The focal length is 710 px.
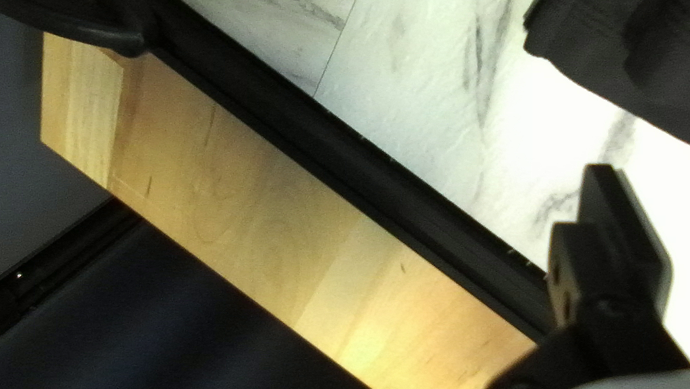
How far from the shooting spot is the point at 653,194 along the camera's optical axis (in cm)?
23.2

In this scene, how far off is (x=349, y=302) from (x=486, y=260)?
10.9 cm

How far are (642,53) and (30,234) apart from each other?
1.677 ft

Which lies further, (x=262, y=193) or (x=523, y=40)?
(x=262, y=193)

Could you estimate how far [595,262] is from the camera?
12.4 cm

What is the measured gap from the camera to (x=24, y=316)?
60.5cm

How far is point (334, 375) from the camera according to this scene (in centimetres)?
65.4

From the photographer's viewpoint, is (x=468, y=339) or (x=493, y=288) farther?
(x=468, y=339)

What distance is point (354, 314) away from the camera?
0.371m

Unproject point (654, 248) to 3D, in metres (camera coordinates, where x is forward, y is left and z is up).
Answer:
(0.115, -0.052, -0.009)

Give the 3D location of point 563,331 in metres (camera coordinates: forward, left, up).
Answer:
(0.110, -0.035, -0.022)

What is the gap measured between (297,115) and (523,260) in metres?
0.107

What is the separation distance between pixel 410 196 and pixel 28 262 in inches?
17.11

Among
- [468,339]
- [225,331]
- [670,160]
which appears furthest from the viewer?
[225,331]

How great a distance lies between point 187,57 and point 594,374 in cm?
23.8

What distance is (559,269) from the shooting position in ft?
0.434

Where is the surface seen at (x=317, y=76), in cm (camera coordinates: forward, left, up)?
(28.1, 1.0, 4.5)

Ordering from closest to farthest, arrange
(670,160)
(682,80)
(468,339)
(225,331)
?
1. (682,80)
2. (670,160)
3. (468,339)
4. (225,331)

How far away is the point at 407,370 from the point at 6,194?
0.313 m

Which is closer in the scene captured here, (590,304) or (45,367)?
(590,304)

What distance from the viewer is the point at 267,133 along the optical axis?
0.297 metres

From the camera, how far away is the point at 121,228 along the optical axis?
26.58 inches

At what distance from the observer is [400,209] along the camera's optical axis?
28.3cm
